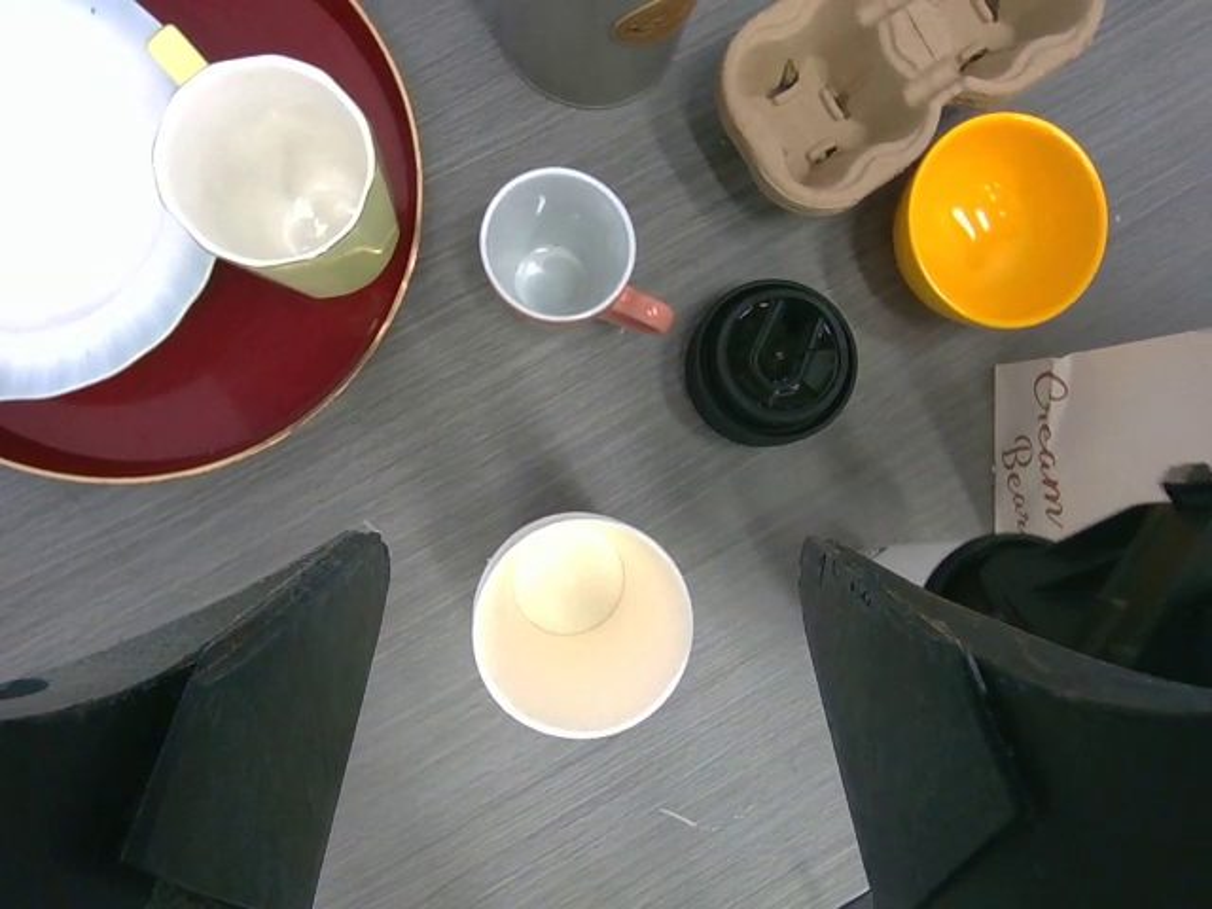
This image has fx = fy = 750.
Question: Starting at the middle of the photo, does the path to the pale green mug head towards or away from the right border?
Answer: away from

Question: Which side of the pale green mug, left or right in the camera view, faces away from the pink handle?
Answer: left

Question: Suppose the yellow bowl at (1004, 218) gets flicked horizontally so it leaves the picture as soon as possible. Does it go right or left?
Answer: right

Question: Which side should I shove the cardboard cup carrier from, right or left, so it slides out of the frame across the more distant side edge?
Answer: right

Question: Turn this picture upside down. Is the cardboard cup carrier then on the left or right of the pink handle?
Answer: left

Question: Suppose the image is cut in two down the middle and only the right piece is saved. Is the part of the white plate at (67, 209) in the saved piece?
Answer: no

